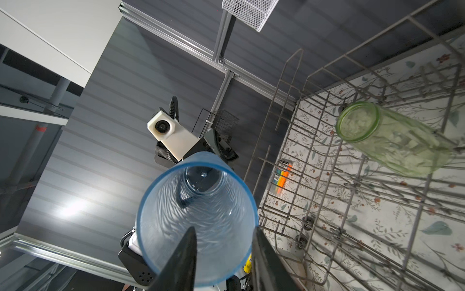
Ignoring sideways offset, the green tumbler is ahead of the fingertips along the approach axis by 13.6 cm.
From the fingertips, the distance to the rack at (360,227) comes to 40.6 cm.
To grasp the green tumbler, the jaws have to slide right.
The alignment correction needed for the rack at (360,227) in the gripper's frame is 29.6 cm right and 22.2 cm down.
